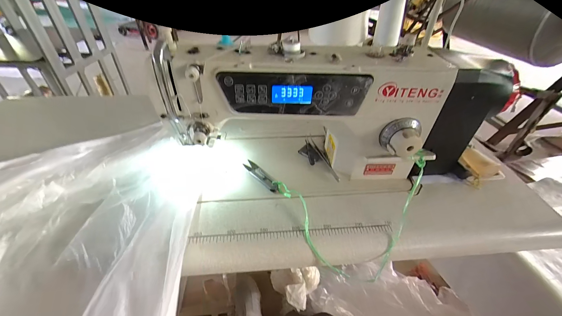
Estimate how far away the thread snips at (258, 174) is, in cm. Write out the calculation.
Edges: (244, 163), (277, 192)
True span ≈ 8.1 cm
Span in the image = √((277 - 244)² + (192 - 163)²) = 44 px
Focal length ≈ 250 px
Depth = focal length · true span / span in the image = 250 · 8.1 / 44 = 46.0 cm
